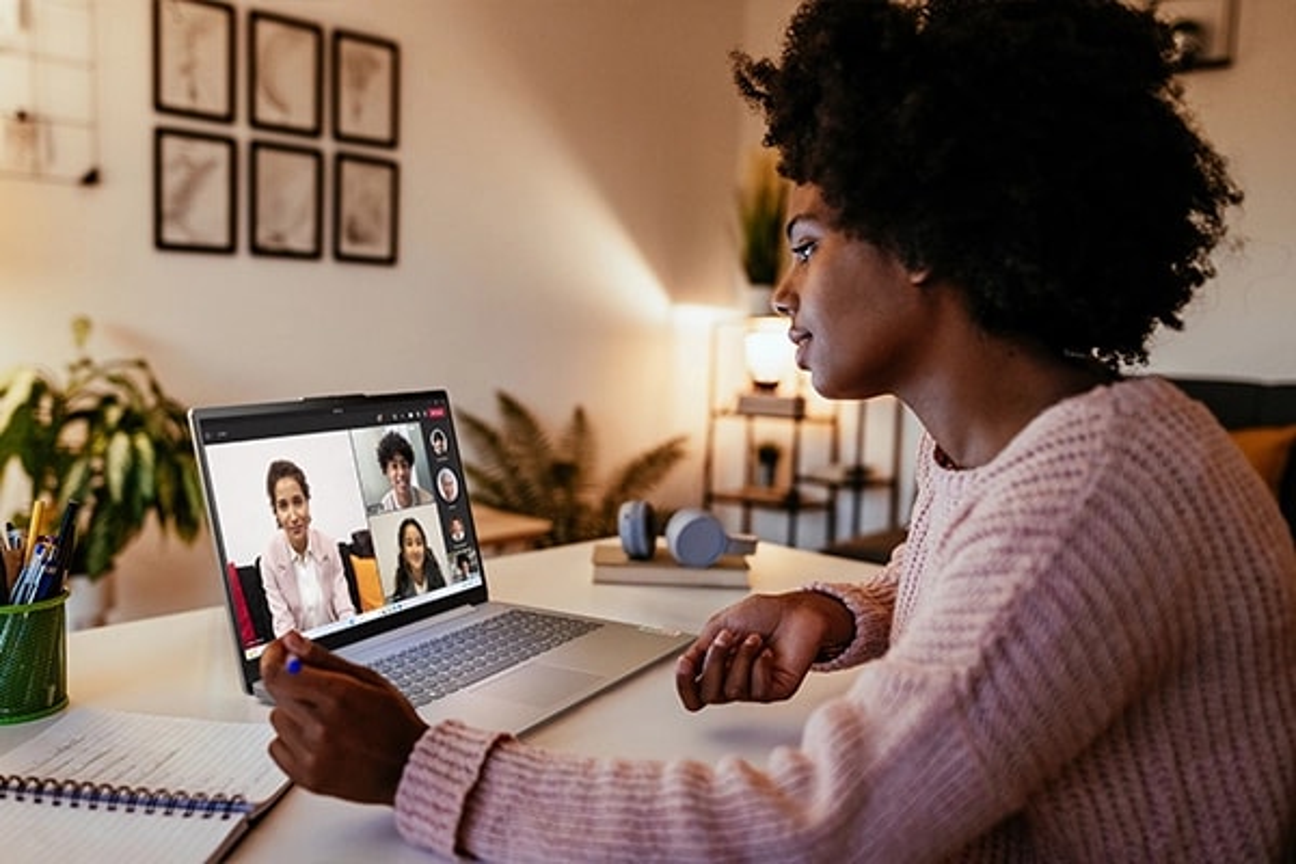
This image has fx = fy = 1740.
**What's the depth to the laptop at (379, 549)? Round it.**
In this image, the depth of the laptop at (379, 549) is roughly 1.7 metres.

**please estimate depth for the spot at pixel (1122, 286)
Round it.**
Looking through the camera, the spot at pixel (1122, 286) is about 1.4 metres away.

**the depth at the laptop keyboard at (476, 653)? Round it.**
The laptop keyboard at (476, 653) lies at roughly 1.7 metres from the camera.

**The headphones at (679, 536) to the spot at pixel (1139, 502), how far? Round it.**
From the headphones at (679, 536) to the spot at pixel (1139, 502) it is 0.9 metres.

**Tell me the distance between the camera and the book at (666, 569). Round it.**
The book at (666, 569) sits 2.1 metres from the camera.

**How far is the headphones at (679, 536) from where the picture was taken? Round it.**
Seen from the camera, the headphones at (679, 536) lie at a depth of 2.1 metres.

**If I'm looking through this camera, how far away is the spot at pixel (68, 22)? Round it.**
From where the picture was taken, the spot at pixel (68, 22) is about 3.1 metres away.

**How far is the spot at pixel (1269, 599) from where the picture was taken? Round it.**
From the viewpoint of this photo, the spot at pixel (1269, 599) is 1.3 metres away.

